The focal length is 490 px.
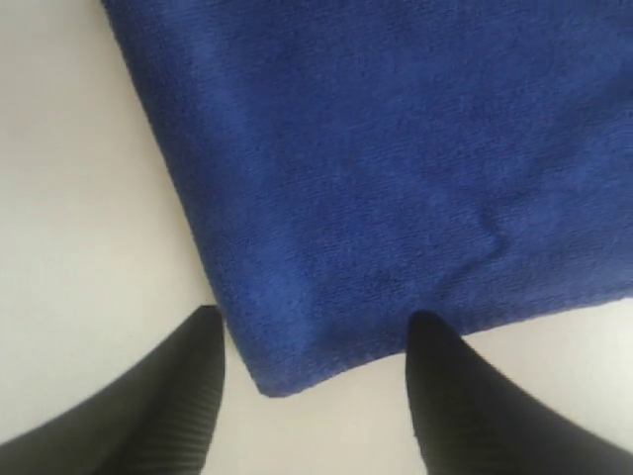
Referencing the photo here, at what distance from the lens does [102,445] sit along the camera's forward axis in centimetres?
6.3

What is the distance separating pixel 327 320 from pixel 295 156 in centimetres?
5.5

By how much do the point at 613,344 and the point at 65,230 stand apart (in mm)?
188

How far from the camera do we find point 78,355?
176 millimetres

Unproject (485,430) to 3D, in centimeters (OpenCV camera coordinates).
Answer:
(2.5, 3.1, 7.2)

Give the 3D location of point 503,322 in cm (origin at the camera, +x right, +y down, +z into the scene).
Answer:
(6.3, 3.5, 16.3)

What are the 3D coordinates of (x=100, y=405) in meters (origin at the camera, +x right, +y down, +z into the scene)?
(-0.032, 0.028, 0.074)

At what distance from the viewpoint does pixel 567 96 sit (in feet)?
0.462

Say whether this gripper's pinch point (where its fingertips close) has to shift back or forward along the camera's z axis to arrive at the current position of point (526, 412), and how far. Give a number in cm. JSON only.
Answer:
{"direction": "back", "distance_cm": 4.4}

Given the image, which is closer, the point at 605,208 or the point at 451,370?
the point at 451,370

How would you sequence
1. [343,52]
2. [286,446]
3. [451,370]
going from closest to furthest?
1. [451,370]
2. [343,52]
3. [286,446]

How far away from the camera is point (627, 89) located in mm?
140

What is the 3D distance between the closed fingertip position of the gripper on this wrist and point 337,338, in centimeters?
4.4

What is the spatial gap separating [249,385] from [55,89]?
116 mm

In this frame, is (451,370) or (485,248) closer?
(451,370)

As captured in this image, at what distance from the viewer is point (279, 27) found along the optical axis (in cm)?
13.4

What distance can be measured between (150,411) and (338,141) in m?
0.093

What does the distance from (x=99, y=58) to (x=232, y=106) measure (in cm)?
4.2

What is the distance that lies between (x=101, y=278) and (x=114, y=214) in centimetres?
2.4

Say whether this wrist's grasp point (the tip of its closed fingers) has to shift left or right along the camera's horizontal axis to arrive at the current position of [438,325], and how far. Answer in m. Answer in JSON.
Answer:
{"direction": "right", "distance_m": 0.028}

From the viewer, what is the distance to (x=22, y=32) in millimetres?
140

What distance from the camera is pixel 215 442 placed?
0.187 metres

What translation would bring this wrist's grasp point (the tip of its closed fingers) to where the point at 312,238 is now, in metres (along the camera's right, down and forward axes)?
(0.000, -0.025, 0.032)

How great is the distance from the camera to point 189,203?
0.148 meters

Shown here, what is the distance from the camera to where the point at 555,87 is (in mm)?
140

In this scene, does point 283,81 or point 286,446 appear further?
point 286,446

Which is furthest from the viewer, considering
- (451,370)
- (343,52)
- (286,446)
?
(286,446)
